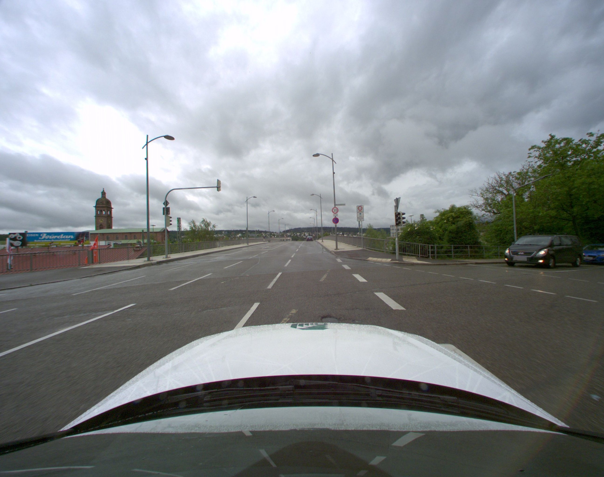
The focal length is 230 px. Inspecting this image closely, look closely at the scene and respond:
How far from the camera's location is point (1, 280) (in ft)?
34.7

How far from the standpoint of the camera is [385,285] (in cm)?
701

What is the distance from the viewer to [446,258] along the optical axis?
56.2 ft

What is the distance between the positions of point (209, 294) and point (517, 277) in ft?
36.6

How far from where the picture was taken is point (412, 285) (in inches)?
277

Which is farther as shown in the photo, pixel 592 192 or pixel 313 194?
pixel 313 194

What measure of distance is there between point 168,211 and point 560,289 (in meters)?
21.6

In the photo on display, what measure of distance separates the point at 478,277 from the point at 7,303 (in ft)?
49.8

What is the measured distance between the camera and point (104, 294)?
685 cm

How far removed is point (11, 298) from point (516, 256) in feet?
73.1

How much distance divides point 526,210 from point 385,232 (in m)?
20.2

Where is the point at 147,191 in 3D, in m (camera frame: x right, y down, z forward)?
(-10.81, -3.09, 15.40)

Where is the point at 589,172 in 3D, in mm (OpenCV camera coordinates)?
(23972, -5423, 19105)

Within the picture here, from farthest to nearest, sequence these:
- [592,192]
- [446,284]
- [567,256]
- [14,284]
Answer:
1. [592,192]
2. [567,256]
3. [14,284]
4. [446,284]

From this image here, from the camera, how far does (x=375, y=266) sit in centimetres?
1151

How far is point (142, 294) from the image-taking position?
21.4 ft

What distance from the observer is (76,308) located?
17.8 ft

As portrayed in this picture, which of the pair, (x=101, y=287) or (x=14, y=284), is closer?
(x=101, y=287)

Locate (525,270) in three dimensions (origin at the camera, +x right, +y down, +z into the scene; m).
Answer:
(10.61, 1.57, 10.95)

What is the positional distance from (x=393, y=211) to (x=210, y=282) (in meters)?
11.4

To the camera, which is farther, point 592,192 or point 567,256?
point 592,192

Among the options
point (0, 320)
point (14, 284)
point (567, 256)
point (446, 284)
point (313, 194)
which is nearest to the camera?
point (0, 320)

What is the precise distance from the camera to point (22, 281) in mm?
10216
